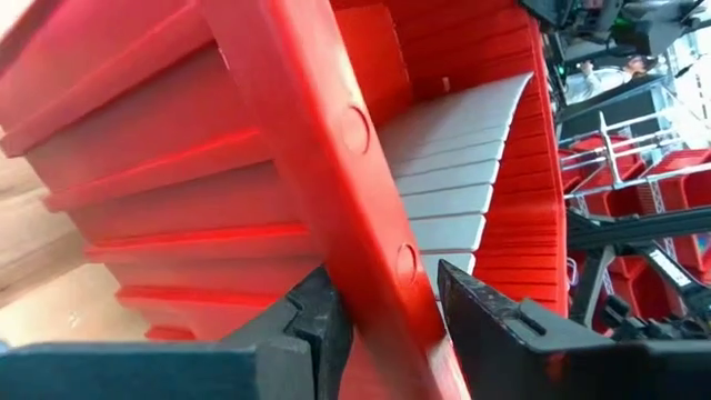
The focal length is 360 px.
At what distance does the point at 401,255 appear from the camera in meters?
0.085

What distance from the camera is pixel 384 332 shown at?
0.088 meters

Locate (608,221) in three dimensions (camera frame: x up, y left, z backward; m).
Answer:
(-0.032, -0.452, -0.646)

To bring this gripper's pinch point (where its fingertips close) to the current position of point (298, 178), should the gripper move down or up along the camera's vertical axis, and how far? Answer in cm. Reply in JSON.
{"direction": "up", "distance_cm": 2.5}

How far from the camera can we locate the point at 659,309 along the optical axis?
216.6 cm

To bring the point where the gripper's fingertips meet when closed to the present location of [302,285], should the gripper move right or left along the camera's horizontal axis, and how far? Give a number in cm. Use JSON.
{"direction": "left", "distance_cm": 2.3}

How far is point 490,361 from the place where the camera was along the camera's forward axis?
0.234ft

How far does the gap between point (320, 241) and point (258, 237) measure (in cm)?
2.5

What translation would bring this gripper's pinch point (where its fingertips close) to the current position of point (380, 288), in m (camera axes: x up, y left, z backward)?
(0.000, 0.005, 0.028)

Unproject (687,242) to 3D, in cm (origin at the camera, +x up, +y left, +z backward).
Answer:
(-20.5, -174.4, -188.8)

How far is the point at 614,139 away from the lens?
7.909 feet

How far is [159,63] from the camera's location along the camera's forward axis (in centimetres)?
9.0

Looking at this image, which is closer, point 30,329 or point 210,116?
point 210,116

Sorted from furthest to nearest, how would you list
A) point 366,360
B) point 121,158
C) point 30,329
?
point 30,329 > point 121,158 > point 366,360

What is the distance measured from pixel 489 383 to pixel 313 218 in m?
0.051

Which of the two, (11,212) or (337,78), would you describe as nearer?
(337,78)

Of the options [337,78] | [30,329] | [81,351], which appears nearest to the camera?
[81,351]

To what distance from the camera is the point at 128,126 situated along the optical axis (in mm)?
114

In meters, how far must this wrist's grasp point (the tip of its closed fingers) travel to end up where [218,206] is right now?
0.057

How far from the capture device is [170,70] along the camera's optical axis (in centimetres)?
9.2

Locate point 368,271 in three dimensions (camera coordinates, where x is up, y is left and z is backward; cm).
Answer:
(-1.5, -0.2, -8.0)

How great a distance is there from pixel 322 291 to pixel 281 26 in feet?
0.176

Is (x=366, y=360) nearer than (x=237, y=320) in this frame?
Yes

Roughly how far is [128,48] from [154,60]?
0.014m

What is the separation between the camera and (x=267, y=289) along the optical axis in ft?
0.395
